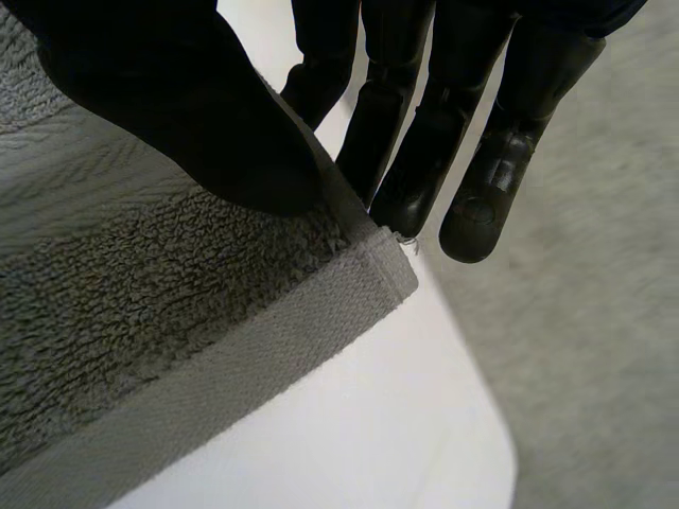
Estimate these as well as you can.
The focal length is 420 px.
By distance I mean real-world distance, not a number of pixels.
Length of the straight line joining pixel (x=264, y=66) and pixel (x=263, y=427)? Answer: ~0.40 meters
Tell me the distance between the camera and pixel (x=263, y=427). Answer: ~0.34 meters
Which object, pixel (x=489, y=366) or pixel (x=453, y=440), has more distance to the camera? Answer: Pixel (x=489, y=366)
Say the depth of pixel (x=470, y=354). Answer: ~0.58 meters
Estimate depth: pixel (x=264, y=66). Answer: ~0.50 meters
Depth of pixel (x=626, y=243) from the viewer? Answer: ~0.48 meters
